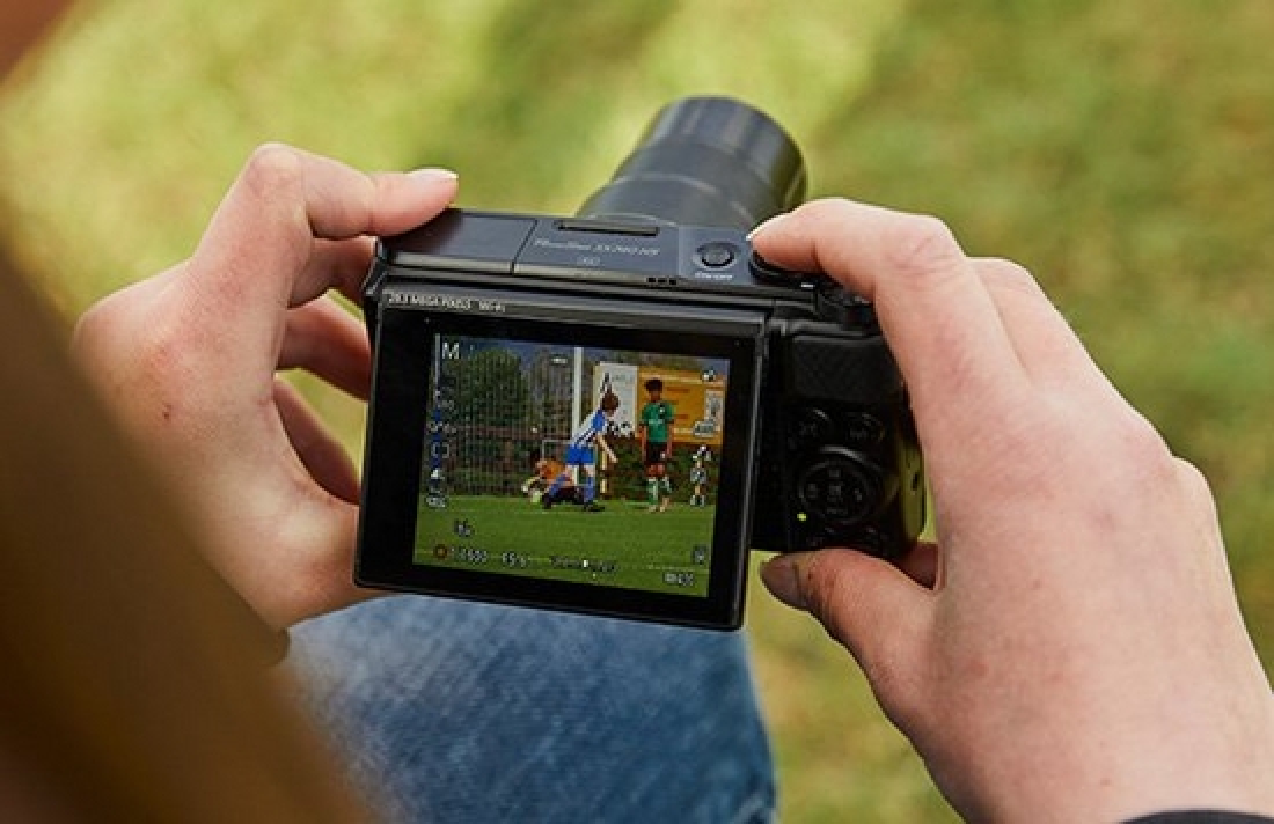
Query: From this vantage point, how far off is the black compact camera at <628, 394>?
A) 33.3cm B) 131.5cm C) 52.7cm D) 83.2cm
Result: C
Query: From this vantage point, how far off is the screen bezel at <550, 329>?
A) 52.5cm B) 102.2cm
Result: A
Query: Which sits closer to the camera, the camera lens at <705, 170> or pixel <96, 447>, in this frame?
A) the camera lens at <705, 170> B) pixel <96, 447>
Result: B
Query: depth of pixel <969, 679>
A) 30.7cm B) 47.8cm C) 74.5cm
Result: B
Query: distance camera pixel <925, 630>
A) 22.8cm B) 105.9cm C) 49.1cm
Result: C
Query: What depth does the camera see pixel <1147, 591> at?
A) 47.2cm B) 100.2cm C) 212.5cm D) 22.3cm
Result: A
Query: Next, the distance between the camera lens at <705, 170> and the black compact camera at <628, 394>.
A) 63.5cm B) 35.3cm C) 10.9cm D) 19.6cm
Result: C
